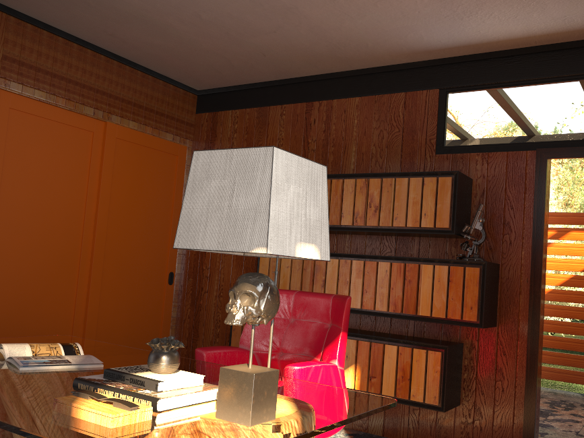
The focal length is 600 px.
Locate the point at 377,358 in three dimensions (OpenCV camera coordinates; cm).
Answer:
(54, 88, 375)

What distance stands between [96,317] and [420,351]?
239 centimetres

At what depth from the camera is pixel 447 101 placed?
13.3ft

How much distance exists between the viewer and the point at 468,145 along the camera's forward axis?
3.93 m

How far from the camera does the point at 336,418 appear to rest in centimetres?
175

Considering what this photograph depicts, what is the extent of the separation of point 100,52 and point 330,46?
1.70 metres

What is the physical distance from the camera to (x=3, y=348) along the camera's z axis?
2.33 metres

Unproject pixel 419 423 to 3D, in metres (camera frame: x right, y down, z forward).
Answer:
(0.83, 1.34, 3.87)

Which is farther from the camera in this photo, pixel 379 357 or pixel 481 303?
pixel 379 357

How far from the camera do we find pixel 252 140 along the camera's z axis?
4.90 m

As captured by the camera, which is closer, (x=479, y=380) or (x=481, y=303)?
(x=481, y=303)

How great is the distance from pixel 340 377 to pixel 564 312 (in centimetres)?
451

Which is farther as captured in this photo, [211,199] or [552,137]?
[552,137]

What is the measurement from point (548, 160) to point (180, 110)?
297 centimetres

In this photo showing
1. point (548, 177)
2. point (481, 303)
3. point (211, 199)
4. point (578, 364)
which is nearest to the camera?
point (211, 199)

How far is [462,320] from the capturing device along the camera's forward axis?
3.51 meters

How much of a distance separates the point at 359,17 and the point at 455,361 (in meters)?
2.16

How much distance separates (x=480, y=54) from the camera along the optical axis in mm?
3920

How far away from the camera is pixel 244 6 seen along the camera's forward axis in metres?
3.52

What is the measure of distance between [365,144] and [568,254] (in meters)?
3.41

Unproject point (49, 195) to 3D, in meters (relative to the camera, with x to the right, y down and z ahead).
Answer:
(-1.68, -0.16, 4.15)

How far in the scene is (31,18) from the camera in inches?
155

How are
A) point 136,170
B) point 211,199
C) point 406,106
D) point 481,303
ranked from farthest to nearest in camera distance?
point 136,170 → point 406,106 → point 481,303 → point 211,199
